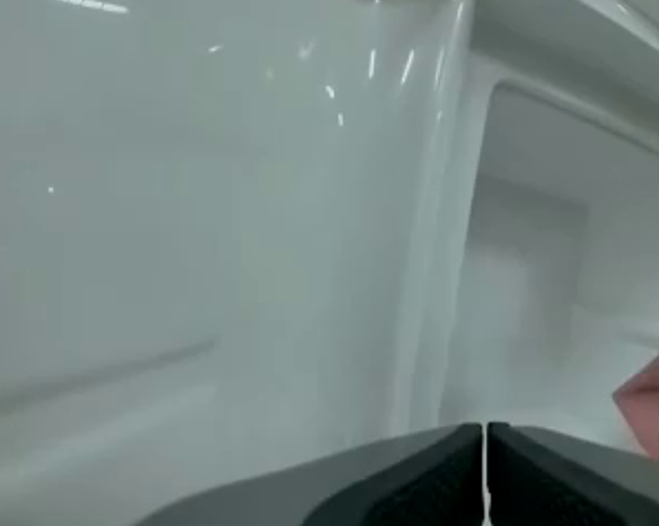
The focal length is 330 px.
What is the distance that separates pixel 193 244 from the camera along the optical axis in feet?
0.29

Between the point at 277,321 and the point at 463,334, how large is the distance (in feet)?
0.88

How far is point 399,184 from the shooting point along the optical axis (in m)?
0.12

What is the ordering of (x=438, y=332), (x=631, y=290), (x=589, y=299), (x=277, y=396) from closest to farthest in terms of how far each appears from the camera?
(x=277, y=396) < (x=438, y=332) < (x=631, y=290) < (x=589, y=299)

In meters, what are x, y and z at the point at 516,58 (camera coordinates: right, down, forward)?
(0.093, -0.117, 0.147)

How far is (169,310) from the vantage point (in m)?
0.09

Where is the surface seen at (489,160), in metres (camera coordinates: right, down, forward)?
(0.146, -0.101, 0.284)

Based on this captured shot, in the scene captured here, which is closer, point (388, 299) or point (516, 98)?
point (388, 299)

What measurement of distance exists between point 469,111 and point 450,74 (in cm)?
4.1

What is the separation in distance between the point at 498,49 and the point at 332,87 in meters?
0.11

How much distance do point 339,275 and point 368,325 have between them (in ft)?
0.07

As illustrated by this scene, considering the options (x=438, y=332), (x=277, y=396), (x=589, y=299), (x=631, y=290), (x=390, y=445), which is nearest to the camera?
(x=390, y=445)

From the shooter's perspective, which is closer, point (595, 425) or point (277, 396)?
point (277, 396)

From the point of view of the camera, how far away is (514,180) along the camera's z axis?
0.987 feet

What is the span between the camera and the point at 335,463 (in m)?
0.08

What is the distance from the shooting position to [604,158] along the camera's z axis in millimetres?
222

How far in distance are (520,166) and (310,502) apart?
1.036 ft

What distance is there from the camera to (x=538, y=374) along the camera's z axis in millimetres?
321

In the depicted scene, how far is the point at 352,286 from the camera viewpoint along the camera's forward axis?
123mm

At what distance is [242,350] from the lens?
100 millimetres

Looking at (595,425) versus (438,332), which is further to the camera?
(595,425)

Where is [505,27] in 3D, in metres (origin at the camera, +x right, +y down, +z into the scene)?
(0.081, -0.129, 0.139)

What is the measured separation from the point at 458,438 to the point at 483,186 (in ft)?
0.93
